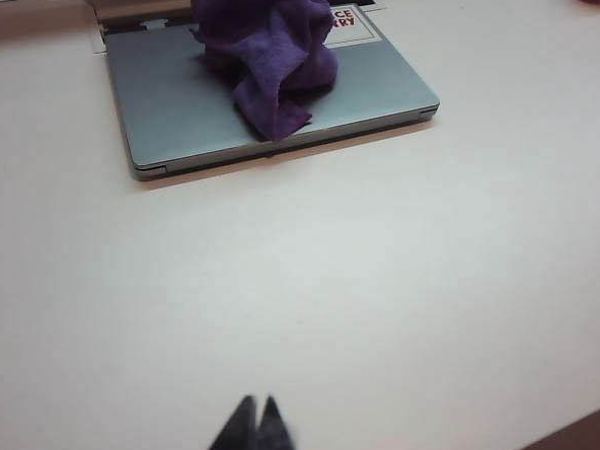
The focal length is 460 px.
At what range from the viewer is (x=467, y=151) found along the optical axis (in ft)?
1.58

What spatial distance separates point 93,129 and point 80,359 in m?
0.25

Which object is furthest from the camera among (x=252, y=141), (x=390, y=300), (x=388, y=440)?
(x=252, y=141)

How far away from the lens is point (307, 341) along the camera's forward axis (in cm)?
34.3

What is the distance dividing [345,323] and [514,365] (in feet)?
0.42

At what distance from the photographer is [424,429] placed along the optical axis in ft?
1.01

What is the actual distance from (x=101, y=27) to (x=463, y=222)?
1.629 feet

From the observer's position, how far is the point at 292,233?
1.325ft

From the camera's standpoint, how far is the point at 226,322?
1.144ft

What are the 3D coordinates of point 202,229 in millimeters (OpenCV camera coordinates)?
(-85, 4, 401)

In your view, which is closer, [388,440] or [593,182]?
[388,440]

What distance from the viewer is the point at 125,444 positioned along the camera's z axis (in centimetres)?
29.4

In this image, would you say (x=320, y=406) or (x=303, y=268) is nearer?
(x=320, y=406)

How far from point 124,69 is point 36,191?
169 mm

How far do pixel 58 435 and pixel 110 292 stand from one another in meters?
0.10

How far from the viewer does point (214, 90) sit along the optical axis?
489mm

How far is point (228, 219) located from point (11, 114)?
26.6 centimetres

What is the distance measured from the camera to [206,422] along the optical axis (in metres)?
0.30

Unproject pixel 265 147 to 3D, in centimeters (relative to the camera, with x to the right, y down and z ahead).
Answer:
(-3.4, -7.6, 45.0)

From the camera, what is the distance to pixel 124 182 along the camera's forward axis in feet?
1.41

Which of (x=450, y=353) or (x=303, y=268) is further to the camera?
(x=303, y=268)

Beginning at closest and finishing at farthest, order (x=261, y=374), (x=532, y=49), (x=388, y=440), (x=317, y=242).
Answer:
(x=388, y=440), (x=261, y=374), (x=317, y=242), (x=532, y=49)

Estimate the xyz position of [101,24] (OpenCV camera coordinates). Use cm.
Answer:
(-25.1, -25.4, 59.1)
